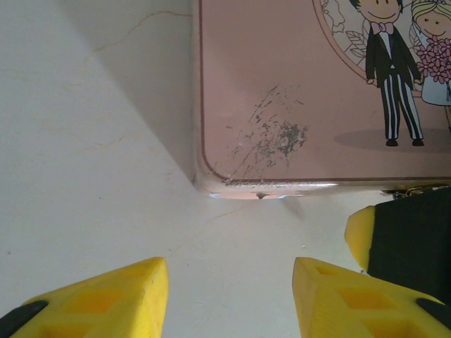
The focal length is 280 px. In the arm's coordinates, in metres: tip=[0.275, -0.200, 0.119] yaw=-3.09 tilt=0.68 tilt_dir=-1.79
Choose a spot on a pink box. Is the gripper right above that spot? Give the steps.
Pink box: pixel (296, 91)
Going straight down, the gripper lands at: (199, 248)
Gap right in the image ≈ 0.038 m
Gap up in the image ≈ 0.078 m
Image right, in the arm's axes = (cos(yaw), sin(yaw)) = (cos(-3.09), sin(-3.09)) = (-0.999, -0.052)
Image up, in the arm's axes = (-sin(yaw), cos(yaw)) = (0.052, -0.999)
Move = gap right × image right + gap up × image up = 0.038 × (-0.999, -0.052) + 0.078 × (0.052, -0.999) = (-0.034, -0.080) m
Goal = tip + move = (0.275, -0.200) + (-0.034, -0.080) = (0.241, -0.280) m
Distance to move = √((-0.034)² + (-0.080)²) = 0.087 m
Lined up (within 0.02 m)? 0.087 ≥ 0.02, so no
